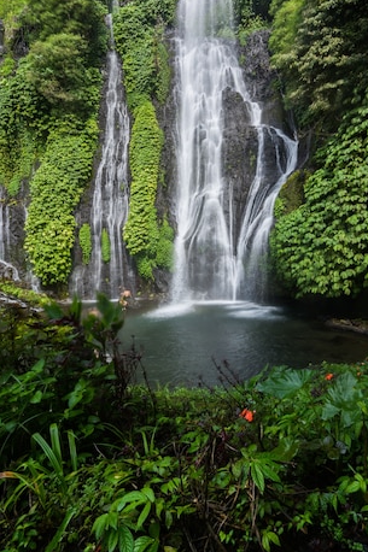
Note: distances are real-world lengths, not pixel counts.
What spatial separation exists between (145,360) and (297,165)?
8275mm

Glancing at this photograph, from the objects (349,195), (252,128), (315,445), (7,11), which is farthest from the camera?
(7,11)

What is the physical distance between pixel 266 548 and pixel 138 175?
12.8 metres

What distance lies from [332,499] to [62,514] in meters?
1.05

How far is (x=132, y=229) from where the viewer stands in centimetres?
1195

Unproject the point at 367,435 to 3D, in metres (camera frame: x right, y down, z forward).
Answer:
(0.76, 0.66, 1.29)

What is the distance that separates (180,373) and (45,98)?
1339cm

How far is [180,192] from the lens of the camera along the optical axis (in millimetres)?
12943

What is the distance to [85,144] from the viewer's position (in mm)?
12862

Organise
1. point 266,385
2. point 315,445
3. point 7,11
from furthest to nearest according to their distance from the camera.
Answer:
point 7,11 → point 266,385 → point 315,445

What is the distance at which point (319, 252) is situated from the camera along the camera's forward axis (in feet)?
24.1

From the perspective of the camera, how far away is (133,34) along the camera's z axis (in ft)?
47.8

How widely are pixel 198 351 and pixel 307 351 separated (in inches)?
84.8

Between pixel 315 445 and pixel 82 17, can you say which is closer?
pixel 315 445

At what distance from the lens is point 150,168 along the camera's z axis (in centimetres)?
1266

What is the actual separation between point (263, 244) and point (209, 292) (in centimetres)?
272

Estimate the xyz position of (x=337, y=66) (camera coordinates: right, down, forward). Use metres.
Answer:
(3.56, -4.87, 7.16)

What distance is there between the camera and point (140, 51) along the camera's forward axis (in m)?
14.2

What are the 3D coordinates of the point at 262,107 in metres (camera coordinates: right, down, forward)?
(3.21, -6.91, 12.59)

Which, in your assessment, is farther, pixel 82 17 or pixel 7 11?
pixel 7 11

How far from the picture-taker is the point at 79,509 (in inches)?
45.8

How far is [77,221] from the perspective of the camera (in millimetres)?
12376

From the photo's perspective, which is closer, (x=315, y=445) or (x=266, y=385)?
(x=315, y=445)
